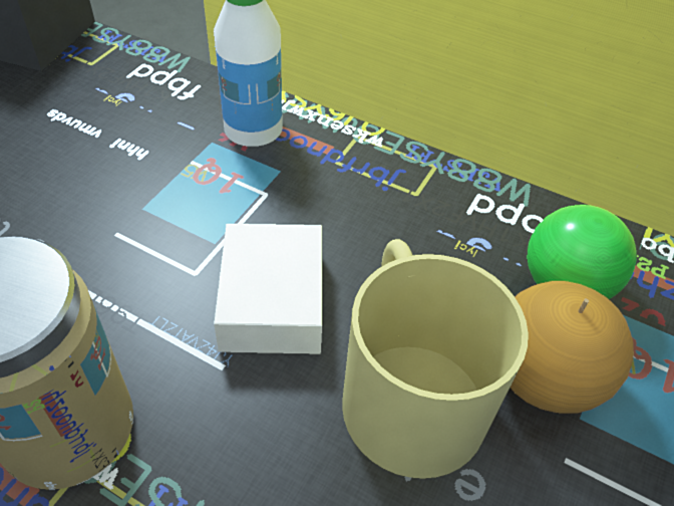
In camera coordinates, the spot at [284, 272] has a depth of 42.8 cm.
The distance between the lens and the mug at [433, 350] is 42.9 cm.
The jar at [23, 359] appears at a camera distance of 27.3 cm.
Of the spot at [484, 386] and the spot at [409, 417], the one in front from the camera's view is the spot at [409, 417].
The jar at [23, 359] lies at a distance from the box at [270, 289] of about 17.3 cm.
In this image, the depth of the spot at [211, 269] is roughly 46.9 cm.
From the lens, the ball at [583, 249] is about 41.8 cm away.
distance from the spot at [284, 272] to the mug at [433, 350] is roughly 10.8 cm
